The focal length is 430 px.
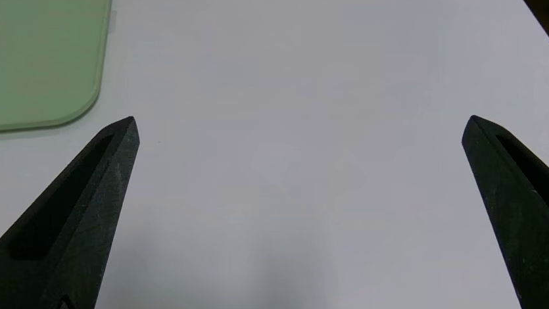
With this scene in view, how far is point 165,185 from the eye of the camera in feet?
0.992

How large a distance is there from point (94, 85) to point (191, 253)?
0.548 feet

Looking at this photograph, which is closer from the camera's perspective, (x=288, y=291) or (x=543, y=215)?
(x=543, y=215)

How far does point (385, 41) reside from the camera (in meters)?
0.389

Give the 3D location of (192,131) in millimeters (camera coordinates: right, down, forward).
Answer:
(-63, -18, 329)

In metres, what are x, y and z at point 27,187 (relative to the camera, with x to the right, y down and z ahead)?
(-0.177, 0.024, 0.299)

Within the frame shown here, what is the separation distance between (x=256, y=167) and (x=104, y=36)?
193 mm

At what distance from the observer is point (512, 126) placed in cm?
34.0

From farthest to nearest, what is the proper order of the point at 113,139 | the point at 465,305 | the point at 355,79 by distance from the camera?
the point at 355,79, the point at 465,305, the point at 113,139

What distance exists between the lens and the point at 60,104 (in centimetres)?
33.7

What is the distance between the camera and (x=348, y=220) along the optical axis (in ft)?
0.960

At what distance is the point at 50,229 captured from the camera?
0.082 meters

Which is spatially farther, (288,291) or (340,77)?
(340,77)

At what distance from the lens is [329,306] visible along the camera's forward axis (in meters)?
0.262

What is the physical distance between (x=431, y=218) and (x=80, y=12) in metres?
0.356

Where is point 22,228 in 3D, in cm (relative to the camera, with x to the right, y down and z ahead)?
(-4.7, 1.4, 7.7)

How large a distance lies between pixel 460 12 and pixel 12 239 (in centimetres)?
43.5

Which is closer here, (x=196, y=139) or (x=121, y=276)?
(x=121, y=276)

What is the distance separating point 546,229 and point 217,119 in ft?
0.901

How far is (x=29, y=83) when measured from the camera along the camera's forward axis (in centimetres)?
34.7

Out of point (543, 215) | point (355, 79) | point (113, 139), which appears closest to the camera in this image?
point (543, 215)

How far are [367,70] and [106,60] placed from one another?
0.226 m

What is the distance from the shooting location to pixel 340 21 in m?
0.402
